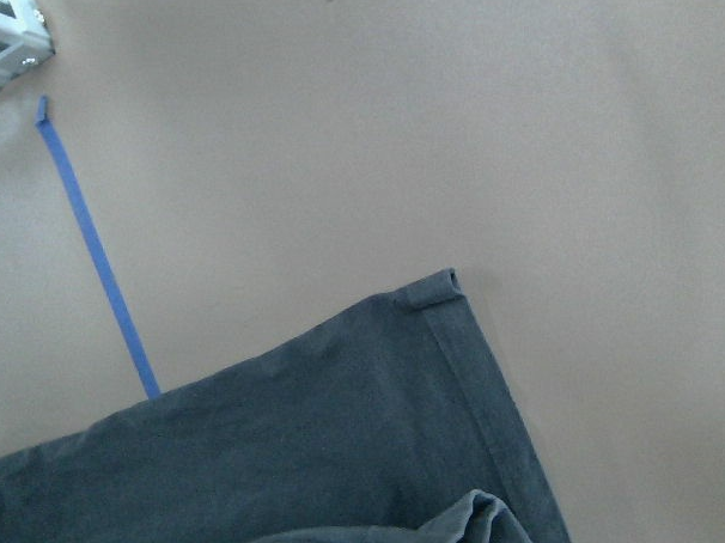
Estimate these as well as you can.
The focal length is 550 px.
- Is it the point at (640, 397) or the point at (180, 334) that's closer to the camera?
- The point at (640, 397)
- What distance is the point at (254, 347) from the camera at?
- 30.9 cm
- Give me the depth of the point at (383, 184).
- 28.0 cm
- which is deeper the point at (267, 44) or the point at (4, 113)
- The point at (4, 113)
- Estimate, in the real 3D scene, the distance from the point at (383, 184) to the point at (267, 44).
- 9.5 cm
